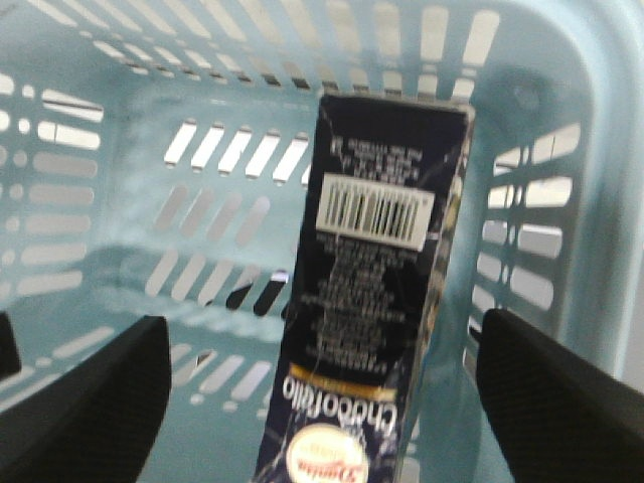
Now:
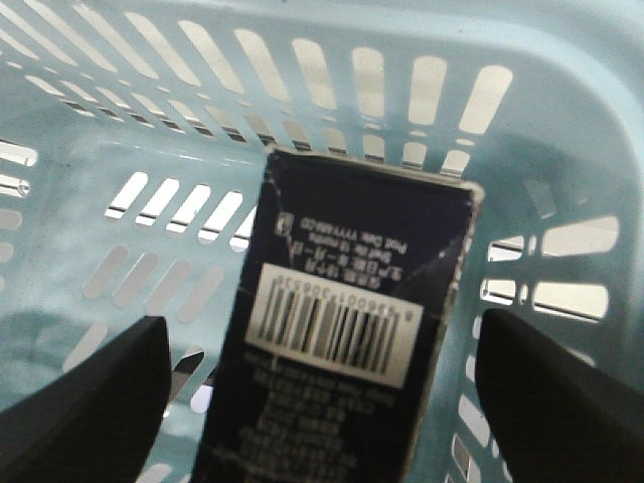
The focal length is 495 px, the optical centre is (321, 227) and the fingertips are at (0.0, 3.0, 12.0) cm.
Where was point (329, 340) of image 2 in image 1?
[373, 221]
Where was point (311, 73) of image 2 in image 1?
[339, 25]
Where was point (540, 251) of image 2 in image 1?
[532, 158]
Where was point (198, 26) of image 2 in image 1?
out of view
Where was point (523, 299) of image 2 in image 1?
[519, 201]
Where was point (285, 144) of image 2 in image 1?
[316, 85]
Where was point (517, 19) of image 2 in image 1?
out of view
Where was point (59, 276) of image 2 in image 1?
[133, 214]
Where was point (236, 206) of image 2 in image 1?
[275, 144]
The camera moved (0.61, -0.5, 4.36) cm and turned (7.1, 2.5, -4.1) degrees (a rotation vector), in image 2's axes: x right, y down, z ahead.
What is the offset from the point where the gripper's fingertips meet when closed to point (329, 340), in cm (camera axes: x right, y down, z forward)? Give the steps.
Same point in image 1: (373, 221)
Lens distortion: small
With the camera's turn undone = (373, 221) rotated by (-7.1, -2.5, 4.1) degrees = (350, 285)
Shift in y = 285 − 340 = -55 px
Pixels from centre = 285 − 227 = 58 px
Depth = (focal length × move down − pixels from centre × move ahead) / shift = (495 × (-0.5) − 58 × 4.36) / (-55) = (-247.5 − 252.88) / (-55) = -500.38 / (-55) = 9.1 cm
Right of the camera = (x − centre x) × depth / focal length = (329 − 321) × 9.1 / 495 = 0.1 cm
Down from the camera = (y − centre y) × depth / focal length = (340 − 227) × 9.1 / 495 = 2.1 cm
Offset = (right, down, depth) − fingertips = (0.1, 2.1, 9.1) − (0.0, 3.0, 12.0) = (0.1, -0.9, -2.9) cm
Would the fingertips close on that exact spot? no
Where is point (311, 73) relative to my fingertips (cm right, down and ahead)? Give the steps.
Same point in image 1: (339, 25)
Lens distortion: small
With the camera's turn undone = (339, 25) rotated by (-7.1, -2.5, 4.1) degrees = (329, 95)
Shift in y = 95 − 73 = 22 px
Pixels from centre = 95 − 227 = -132 px
Depth = (focal length × move down − pixels from centre × move ahead) / shift = (495 × (-0.5) − (-132) × 4.36) / 22 = (-247.5 − (-575.52)) / 22 = 328.02 / 22 = 14.9 cm
Right of the camera = (x − centre x) × depth / focal length = (311 − 321) × 14.9 / 495 = -0.3 cm
Down from the camera = (y − centre y) × depth / focal length = (73 − 227) × 14.9 / 495 = -4.6 cm
Offset = (right, down, depth) − fingertips = (-0.3, -4.6, 14.9) − (0.0, 3.0, 12.0) = (-0.3, -7.6, 2.9) cm
Would the fingertips close on that exact spot? no
